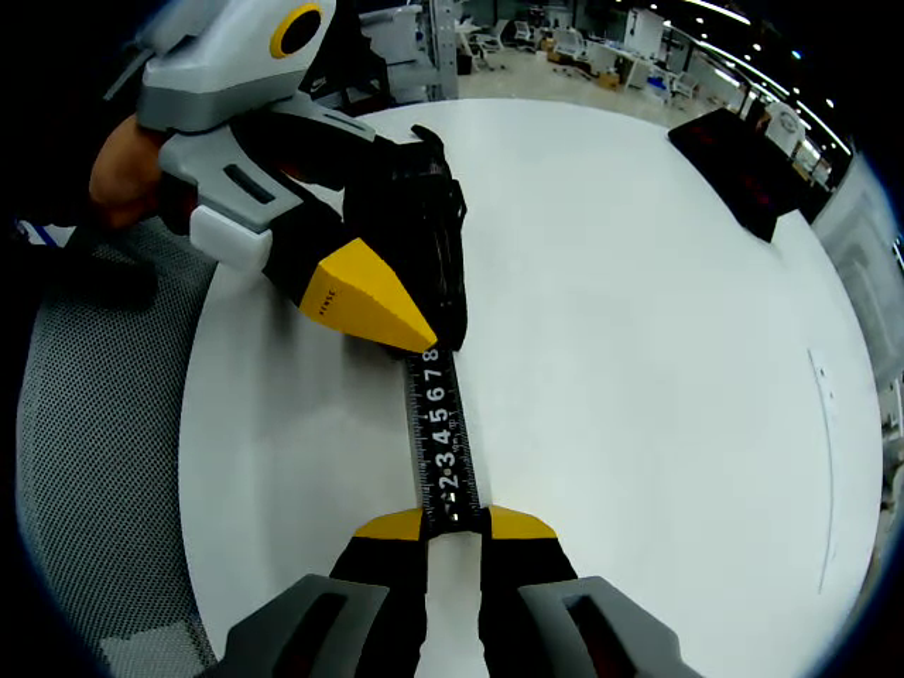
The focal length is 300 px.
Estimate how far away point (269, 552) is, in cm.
11.6
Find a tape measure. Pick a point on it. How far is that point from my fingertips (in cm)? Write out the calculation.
Where the fingertips would meet: pixel (464, 496), depth ≈ 12.5 cm
Tape measure: pixel (449, 502), depth ≈ 10.9 cm
Ahead = object depth - fingertip depth = 10.9 - 12.5 = -1.6 cm
Right of the fingertips ≈ -0.6 cm
Down from the fingertips ≈ -0.6 cm
Total distance = sqrt(ahead^2 + right^2 + down^2) = sqrt((-1.6)^2 + (-0.6)^2 + (-0.6)^2) = 1.8 cm
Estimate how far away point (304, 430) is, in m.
0.143
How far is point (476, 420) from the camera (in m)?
0.142
